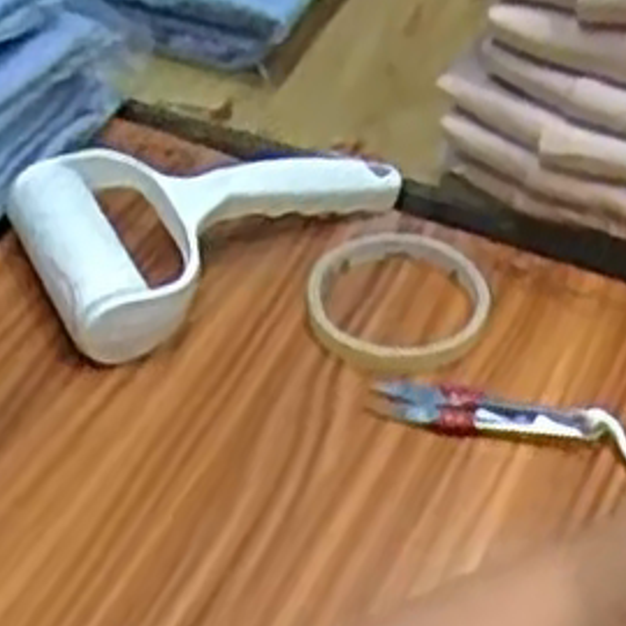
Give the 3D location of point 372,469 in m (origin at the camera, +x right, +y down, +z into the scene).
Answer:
(0.026, 0.069, 0.644)

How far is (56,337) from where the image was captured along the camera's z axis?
27.36 inches

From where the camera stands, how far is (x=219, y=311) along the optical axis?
713 mm

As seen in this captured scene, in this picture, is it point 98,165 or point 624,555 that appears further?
point 98,165

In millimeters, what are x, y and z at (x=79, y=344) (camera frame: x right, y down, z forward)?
(-109, 15, 684)

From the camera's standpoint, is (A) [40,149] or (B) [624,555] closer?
(B) [624,555]

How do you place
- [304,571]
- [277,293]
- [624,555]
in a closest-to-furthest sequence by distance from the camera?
[624,555] → [304,571] → [277,293]

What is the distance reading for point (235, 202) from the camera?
715mm

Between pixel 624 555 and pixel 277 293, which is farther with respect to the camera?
pixel 277 293

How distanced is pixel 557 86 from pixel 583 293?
10.5cm

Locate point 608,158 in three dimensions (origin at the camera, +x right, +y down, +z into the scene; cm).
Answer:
(13.8, -7.2, 69.8)

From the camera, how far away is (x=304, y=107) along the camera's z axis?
82.2cm

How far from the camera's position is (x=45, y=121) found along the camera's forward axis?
2.433 ft

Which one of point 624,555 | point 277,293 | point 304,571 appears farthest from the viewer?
point 277,293

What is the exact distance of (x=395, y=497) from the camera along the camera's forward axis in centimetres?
63.2

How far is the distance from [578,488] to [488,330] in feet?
0.321

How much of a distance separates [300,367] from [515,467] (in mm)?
113

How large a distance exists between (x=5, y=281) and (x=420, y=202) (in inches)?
8.50

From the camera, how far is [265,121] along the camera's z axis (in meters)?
0.807

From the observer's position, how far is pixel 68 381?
2.219 ft

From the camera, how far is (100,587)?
0.591m

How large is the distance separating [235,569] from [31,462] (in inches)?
4.36
